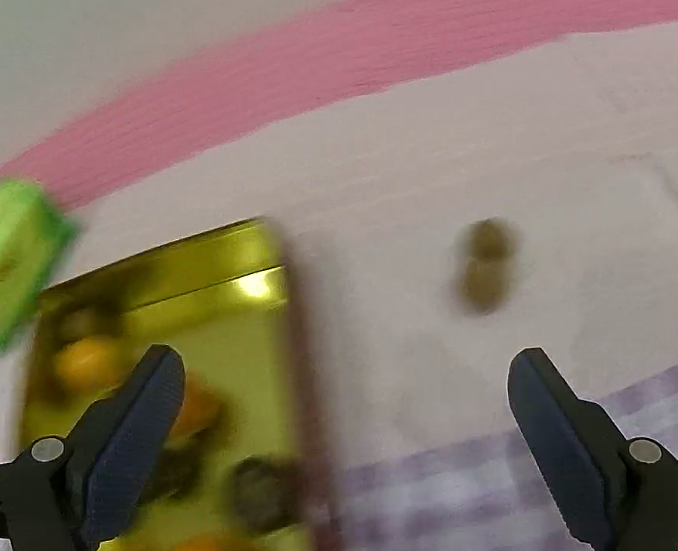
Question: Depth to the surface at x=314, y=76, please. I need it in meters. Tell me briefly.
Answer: Depth: 0.358 m.

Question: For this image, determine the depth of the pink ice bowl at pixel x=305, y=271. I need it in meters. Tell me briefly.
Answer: This photo doesn't show any pink ice bowl.

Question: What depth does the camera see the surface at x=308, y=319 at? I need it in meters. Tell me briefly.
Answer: Maybe 0.254 m.

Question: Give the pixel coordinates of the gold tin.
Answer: x=258, y=271

